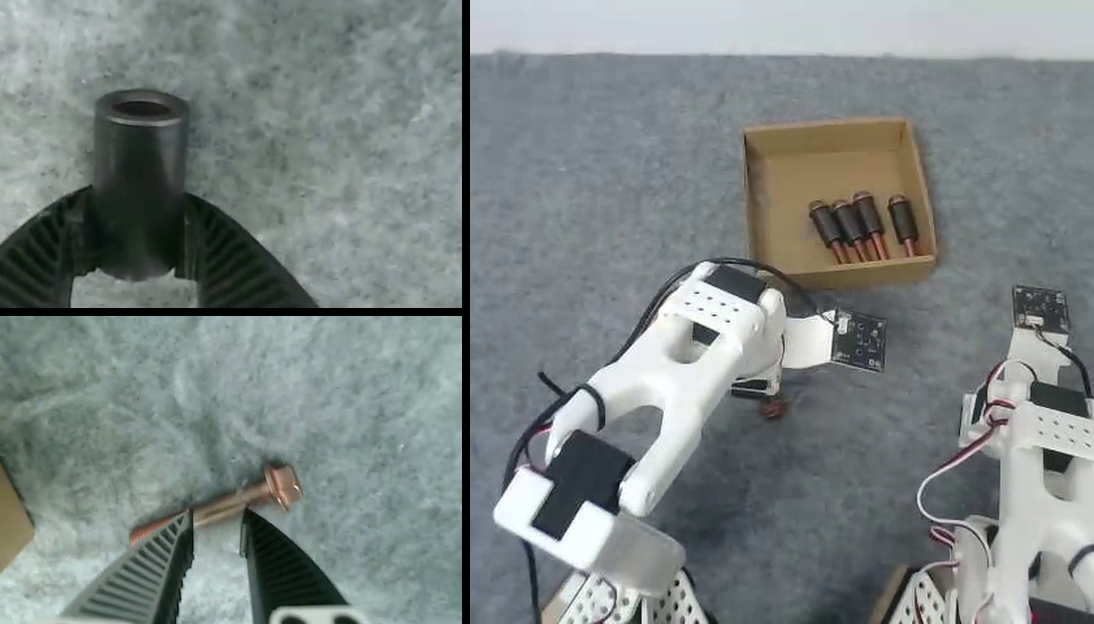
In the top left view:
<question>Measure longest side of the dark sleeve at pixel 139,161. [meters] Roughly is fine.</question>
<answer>0.04 m</answer>
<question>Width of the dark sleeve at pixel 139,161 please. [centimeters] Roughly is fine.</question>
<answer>2 cm</answer>
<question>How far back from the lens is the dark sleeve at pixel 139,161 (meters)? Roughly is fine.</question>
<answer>0.11 m</answer>
